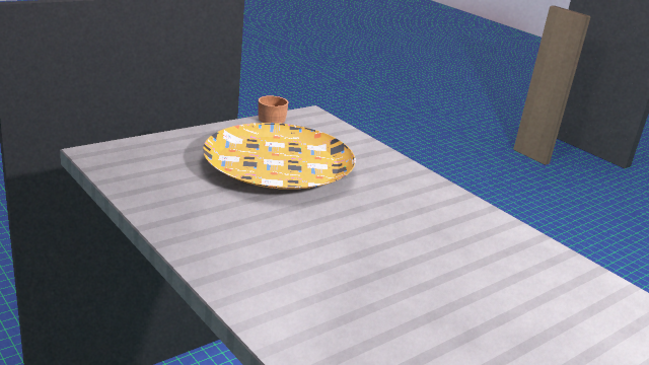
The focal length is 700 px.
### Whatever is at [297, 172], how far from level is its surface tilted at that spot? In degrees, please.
0

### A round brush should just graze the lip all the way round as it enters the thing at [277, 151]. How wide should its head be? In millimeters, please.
253

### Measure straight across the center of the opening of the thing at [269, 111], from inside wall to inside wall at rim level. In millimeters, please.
53

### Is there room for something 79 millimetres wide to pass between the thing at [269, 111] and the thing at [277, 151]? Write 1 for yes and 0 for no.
0

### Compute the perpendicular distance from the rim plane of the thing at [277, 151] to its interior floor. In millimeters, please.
17

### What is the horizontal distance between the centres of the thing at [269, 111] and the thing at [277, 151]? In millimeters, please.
200

